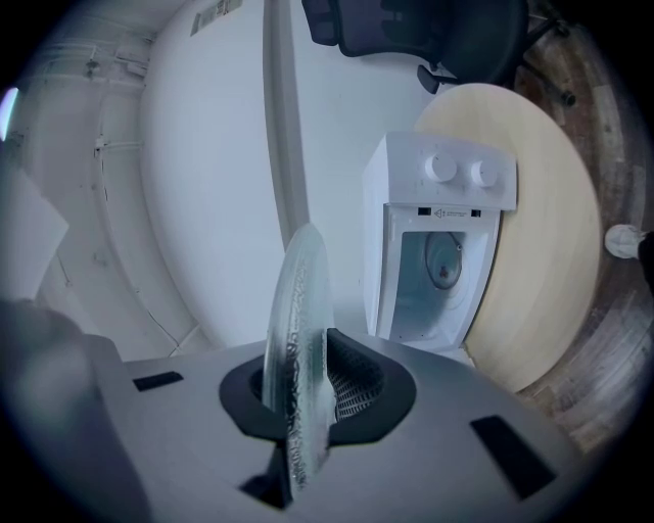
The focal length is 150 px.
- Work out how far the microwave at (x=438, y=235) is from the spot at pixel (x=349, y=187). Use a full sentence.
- From the microwave at (x=438, y=235) to the spot at pixel (x=349, y=187) it is 651 mm.
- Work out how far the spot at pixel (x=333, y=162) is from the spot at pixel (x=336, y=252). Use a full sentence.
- From the spot at pixel (x=333, y=162) to the spot at pixel (x=336, y=252) it is 596 mm.
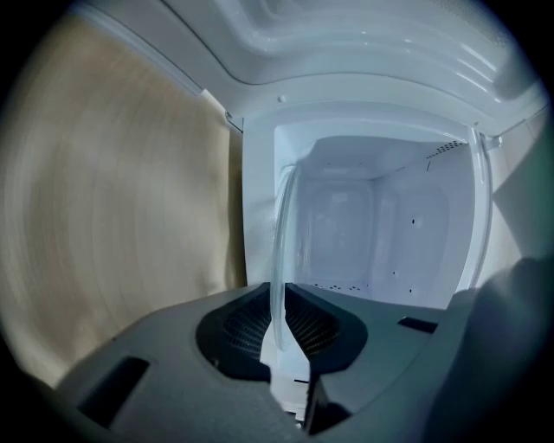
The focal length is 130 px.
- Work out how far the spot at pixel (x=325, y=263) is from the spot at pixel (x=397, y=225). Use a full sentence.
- From the spot at pixel (x=325, y=263) to the spot at pixel (x=397, y=225) it is 209 mm.
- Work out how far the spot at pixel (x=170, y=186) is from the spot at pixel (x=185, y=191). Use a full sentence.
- From the spot at pixel (x=170, y=186) to the spot at pixel (x=185, y=191) it is 11 mm.
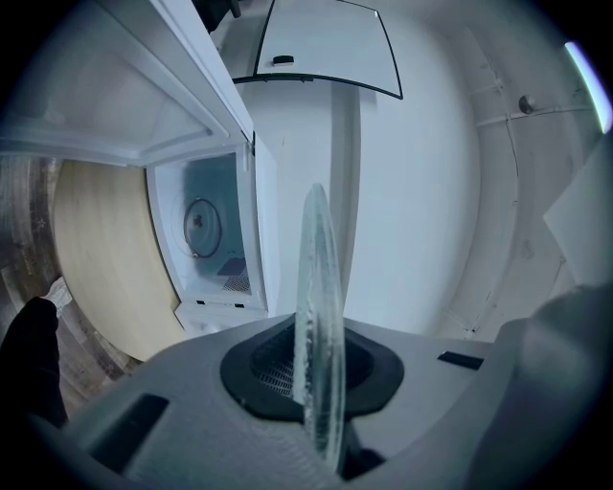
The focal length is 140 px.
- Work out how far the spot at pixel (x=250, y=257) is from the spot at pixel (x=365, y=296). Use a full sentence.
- From the spot at pixel (x=250, y=257) to the spot at pixel (x=365, y=296) it is 1111 mm.
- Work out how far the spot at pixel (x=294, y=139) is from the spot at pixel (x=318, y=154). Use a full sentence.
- From the spot at pixel (x=294, y=139) to the spot at pixel (x=318, y=154) it is 200 mm.
